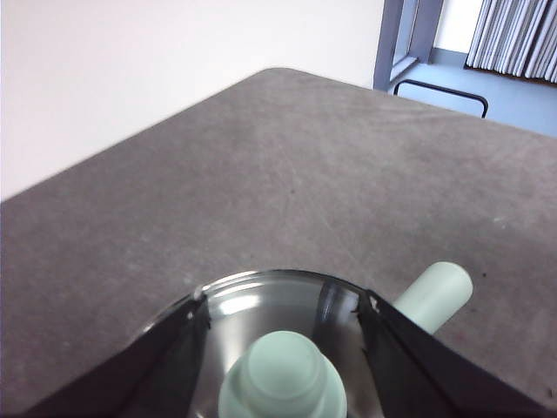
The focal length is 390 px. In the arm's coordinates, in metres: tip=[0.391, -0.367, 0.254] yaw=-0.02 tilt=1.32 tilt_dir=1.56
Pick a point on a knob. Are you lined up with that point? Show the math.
Knob: pixel (283, 383)
Where the gripper would land if lowered vertically: (292, 370)
Offset right in the image ≈ -0.004 m
Offset up in the image ≈ -0.003 m
Image right, in the arm's axes = (cos(yaw), sin(yaw)) = (cos(-0.02), sin(-0.02)) = (1.000, -0.020)
Image up, in the arm's axes = (-sin(yaw), cos(yaw)) = (0.020, 1.000)
Move = offset right · image right + offset up · image up = -0.004 · (1.000, -0.020) + (-0.003) · (0.020, 1.000) = (-0.004, -0.003) m
Target = tip + move = (0.391, -0.367) + (-0.004, -0.003) = (0.387, -0.370) m
Length of the move = √((-0.004)² + (-0.003)²) = 0.005 m
Lined up (within 0.02 m)? 0.005 < 0.02, so yes
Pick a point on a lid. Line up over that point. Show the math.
Lid: pixel (262, 305)
Where the gripper would land if lowered vertically: (292, 370)
Offset right in the image ≈ -0.018 m
Offset up in the image ≈ 0.074 m
Image right, in the arm's axes = (cos(yaw), sin(yaw)) = (cos(-0.02), sin(-0.02)) = (1.000, -0.020)
Image up, in the arm's axes = (-sin(yaw), cos(yaw)) = (0.020, 1.000)
Move = offset right · image right + offset up · image up = -0.018 · (1.000, -0.020) + 0.074 · (0.020, 1.000) = (-0.017, 0.074) m
Target = tip + move = (0.391, -0.367) + (-0.017, 0.074) = (0.374, -0.293) m
Length of the move = √((-0.017)² + 0.074²) = 0.076 m
Lined up before the move (within 0.02 m)? 0.076 ≥ 0.02, so no
